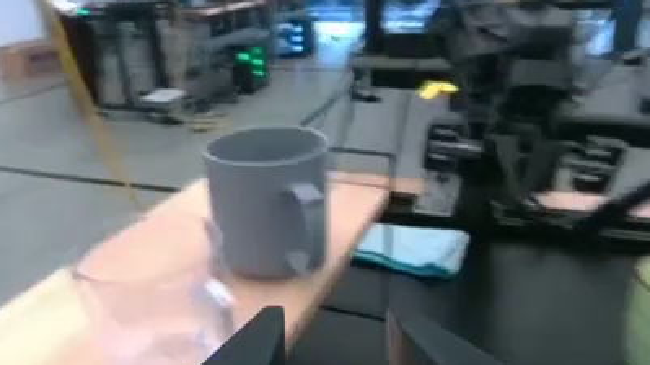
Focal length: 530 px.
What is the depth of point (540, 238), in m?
0.73
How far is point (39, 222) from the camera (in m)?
2.81
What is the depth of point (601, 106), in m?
1.07
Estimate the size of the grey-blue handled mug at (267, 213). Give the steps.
Actual size: about 11.4 cm
Endpoints: (267, 127), (267, 279)
Apparent size = 279 - 127 = 152 px
